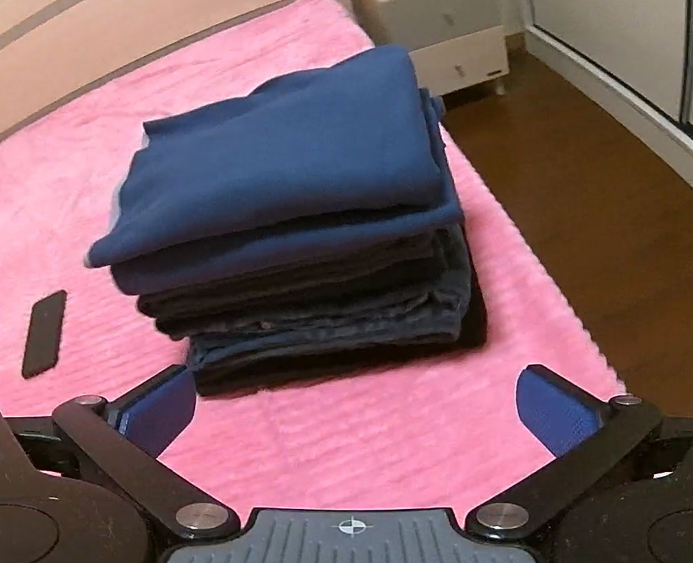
Farther one, point column 676, row 149 or point column 319, row 8? Point column 319, row 8 sits farther back.
Roughly how far is point column 401, row 338 from point column 540, row 124 in the actual scene? It's about 4.2 feet.
distance camera point column 483, row 49 It's about 4.9 feet away.
For this image, determine the depth of point column 540, row 124. Looks like 4.9 feet.
point column 501, row 57 further than 12 feet from cam
Yes or no? No.
Depth estimate for point column 401, row 338, please. Approximately 1.6 feet.
If I drew a straight line from point column 676, row 149 to point column 490, row 92, how long would it be? Roughly 2.3 feet in a straight line.
